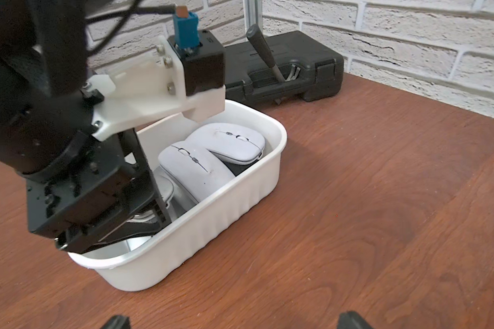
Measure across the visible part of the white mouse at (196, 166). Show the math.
True span ≈ 4.9 cm
Endpoints: (179, 184), (210, 152)
Apparent span = √((210 − 179)² + (184 − 152)²) = 45 px
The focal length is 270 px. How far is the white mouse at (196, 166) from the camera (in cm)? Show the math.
Depth = focal length × true span / apparent span = 270 × 4.9 / 45 = 29.4 cm
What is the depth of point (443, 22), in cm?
40.5
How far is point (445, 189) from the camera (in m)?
0.29
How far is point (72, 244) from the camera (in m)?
0.18
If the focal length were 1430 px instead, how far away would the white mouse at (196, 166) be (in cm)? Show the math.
Depth = focal length × true span / apparent span = 1430 × 4.9 / 45 = 155.7 cm
